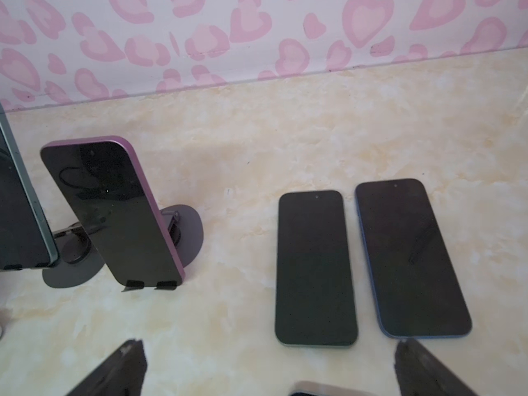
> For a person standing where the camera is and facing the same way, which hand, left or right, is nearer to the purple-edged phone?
left
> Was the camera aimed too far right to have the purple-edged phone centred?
yes
